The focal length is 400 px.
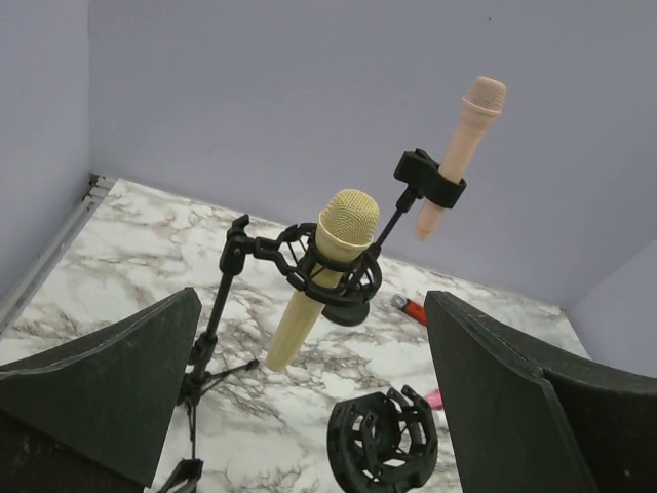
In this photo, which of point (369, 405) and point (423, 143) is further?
point (423, 143)

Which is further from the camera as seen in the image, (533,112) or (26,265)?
(533,112)

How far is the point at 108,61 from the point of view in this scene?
64.2 cm

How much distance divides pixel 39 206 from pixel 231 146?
32.0 centimetres

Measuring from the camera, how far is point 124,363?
9.5 cm

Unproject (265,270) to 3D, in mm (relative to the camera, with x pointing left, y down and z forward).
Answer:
(122, 35, 745)

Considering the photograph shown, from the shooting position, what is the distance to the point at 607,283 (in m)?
1.00

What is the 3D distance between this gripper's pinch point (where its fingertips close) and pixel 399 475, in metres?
0.25

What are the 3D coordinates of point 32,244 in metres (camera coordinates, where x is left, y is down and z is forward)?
(0.452, -0.010, 0.601)

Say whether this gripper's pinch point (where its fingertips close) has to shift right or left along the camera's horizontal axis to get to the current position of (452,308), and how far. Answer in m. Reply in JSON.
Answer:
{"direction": "right", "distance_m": 0.043}

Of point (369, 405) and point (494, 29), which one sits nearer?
point (369, 405)

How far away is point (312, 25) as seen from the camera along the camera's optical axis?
0.61 metres

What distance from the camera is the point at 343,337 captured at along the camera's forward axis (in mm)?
703

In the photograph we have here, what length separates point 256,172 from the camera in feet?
2.57

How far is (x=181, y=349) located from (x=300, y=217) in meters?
0.73

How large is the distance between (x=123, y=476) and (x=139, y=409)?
15mm

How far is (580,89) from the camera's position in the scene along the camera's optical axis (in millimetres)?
687

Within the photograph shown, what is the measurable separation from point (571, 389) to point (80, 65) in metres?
0.76

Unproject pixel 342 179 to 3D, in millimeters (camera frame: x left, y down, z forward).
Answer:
(-22, -143, 799)

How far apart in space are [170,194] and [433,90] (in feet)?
1.74

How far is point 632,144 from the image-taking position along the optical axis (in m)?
0.76

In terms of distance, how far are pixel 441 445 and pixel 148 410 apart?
0.62 meters

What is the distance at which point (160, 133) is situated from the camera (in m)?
0.73

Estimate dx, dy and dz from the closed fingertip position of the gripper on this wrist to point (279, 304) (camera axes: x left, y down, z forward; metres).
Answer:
(0.083, 0.073, 0.551)

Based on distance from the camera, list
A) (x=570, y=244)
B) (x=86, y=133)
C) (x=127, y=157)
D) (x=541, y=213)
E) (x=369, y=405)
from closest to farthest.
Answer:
(x=369, y=405)
(x=86, y=133)
(x=127, y=157)
(x=541, y=213)
(x=570, y=244)

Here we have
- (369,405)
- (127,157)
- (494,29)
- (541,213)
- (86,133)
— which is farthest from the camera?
(541,213)

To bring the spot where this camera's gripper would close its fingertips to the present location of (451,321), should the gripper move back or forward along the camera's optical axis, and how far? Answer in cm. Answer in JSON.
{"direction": "back", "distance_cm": 3.0}
